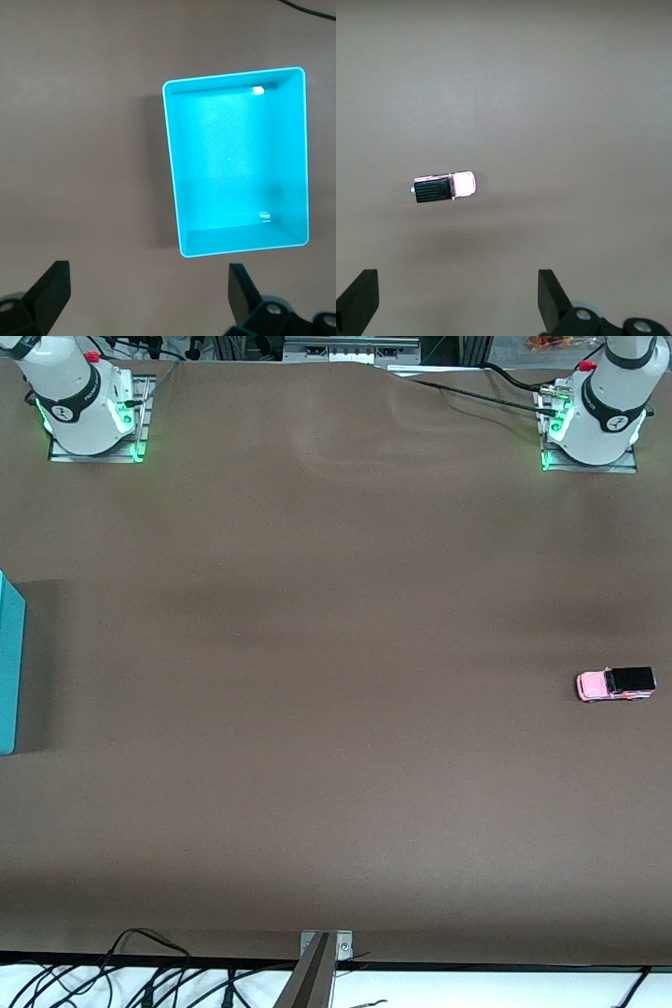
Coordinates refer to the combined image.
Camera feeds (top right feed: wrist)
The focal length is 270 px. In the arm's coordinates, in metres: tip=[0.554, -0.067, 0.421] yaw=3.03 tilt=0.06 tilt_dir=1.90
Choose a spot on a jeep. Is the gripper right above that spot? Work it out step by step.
Jeep: pixel (445, 187)
Going straight down, the gripper lands at: (466, 174)
Gap right in the image ≈ -0.043 m
Gap up in the image ≈ -0.023 m
Image right, in the arm's axes = (cos(yaw), sin(yaw)) = (cos(3.03), sin(3.03)) = (-0.994, 0.111)
Image up, in the arm's axes = (-sin(yaw), cos(yaw)) = (-0.111, -0.994)
Move = gap right × image right + gap up × image up = -0.043 × (-0.994, 0.111) + (-0.023) × (-0.111, -0.994) = (0.045, 0.018) m
Target = tip + move = (0.554, -0.067) + (0.045, 0.018) = (0.599, -0.049) m
Length of the move = √(0.045² + 0.018²) = 0.048 m
Lined up (within 0.02 m)? 0.048 ≥ 0.02, so no
